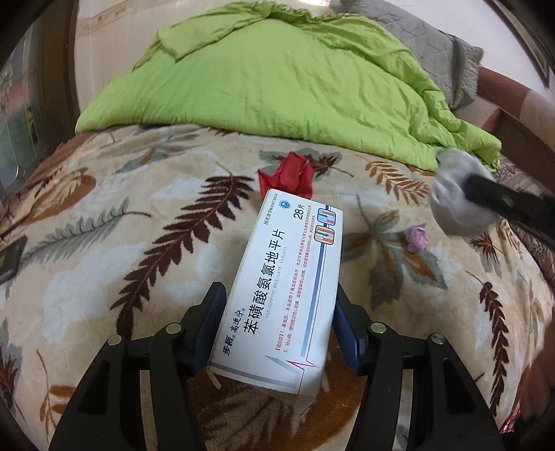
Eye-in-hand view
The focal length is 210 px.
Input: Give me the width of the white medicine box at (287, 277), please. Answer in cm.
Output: approx. 4.9 cm
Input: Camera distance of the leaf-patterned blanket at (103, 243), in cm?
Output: approx. 16.0 cm
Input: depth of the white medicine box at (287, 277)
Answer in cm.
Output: approx. 10.1 cm
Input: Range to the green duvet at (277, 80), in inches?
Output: approx. 15.1 in
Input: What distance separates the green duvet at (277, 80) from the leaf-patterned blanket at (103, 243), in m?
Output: approx. 0.446 m
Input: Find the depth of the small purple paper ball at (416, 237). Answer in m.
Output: approx. 0.209 m
